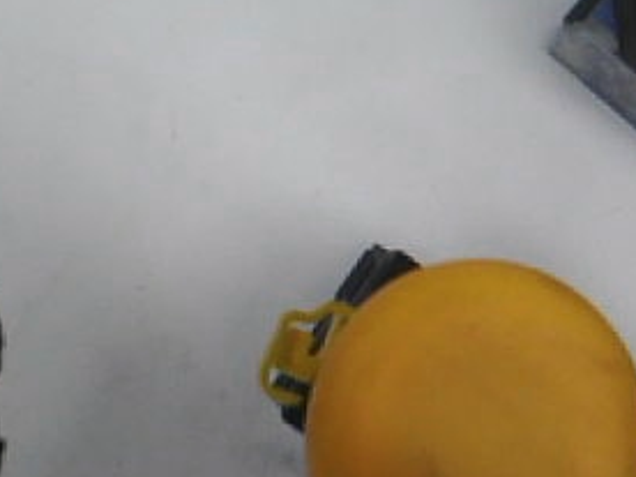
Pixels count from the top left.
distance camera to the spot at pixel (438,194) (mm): 198
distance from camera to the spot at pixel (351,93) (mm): 198
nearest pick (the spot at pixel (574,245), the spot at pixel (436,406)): spot at pixel (436,406)
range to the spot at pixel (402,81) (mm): 199
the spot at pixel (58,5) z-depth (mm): 196
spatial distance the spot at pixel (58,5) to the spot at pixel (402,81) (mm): 61
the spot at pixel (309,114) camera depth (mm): 198
